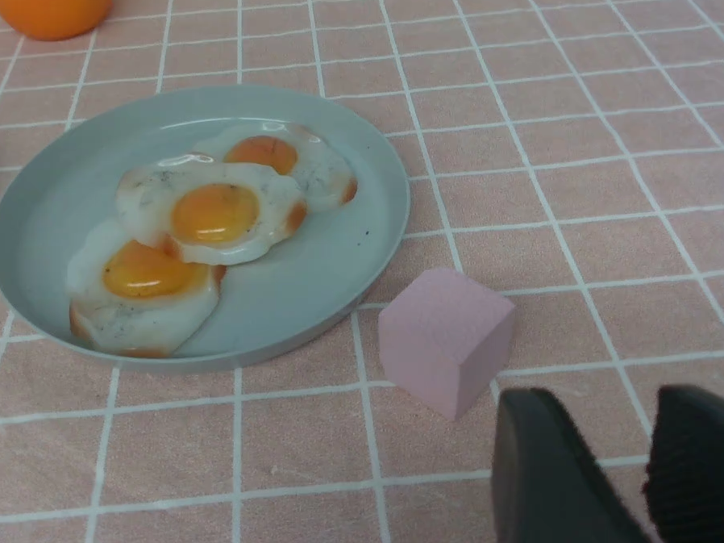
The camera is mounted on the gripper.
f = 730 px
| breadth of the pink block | 47 millimetres |
